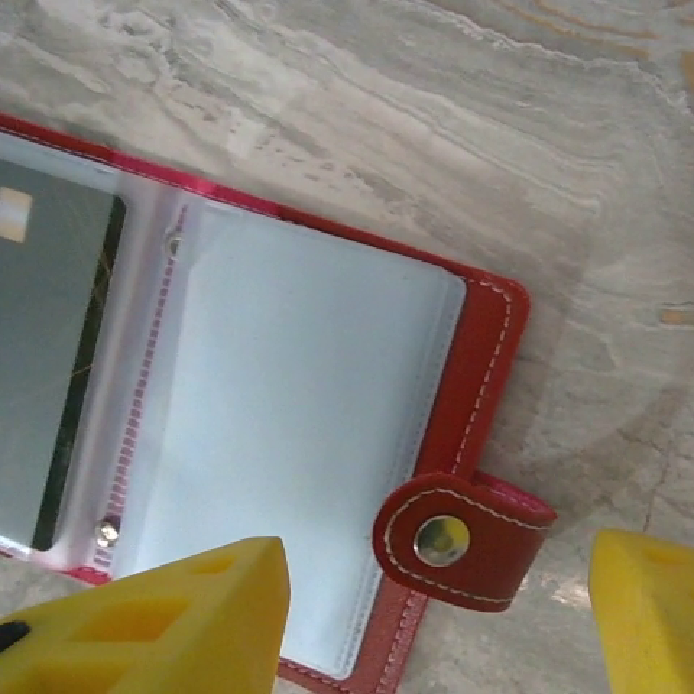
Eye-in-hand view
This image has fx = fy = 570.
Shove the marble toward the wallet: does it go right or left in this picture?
Left.
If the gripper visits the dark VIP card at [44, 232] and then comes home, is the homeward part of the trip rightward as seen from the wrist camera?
Yes.
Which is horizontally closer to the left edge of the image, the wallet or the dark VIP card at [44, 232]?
The dark VIP card.
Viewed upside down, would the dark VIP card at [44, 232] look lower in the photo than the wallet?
Yes.
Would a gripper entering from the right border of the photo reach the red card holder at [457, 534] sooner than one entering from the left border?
Yes.
